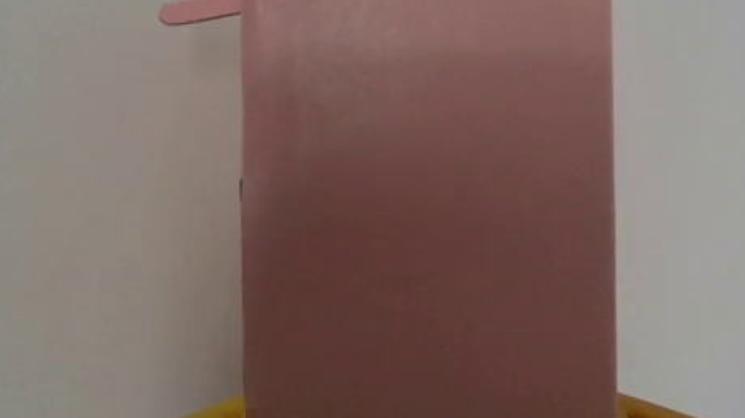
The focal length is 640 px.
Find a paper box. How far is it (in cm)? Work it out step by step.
Position in the image: (428, 155)
Edge pixels: (242, 190), (613, 187)
Span in the image = √((613 − 242)² + (190 − 187)²) = 371 px
True span ≈ 3.8 cm
Depth = focal length × true span ÷ span in the image = 640 × 3.8 ÷ 371 = 6.6 cm
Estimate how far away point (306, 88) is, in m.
0.062
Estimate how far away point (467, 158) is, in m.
0.064
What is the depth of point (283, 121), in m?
0.061
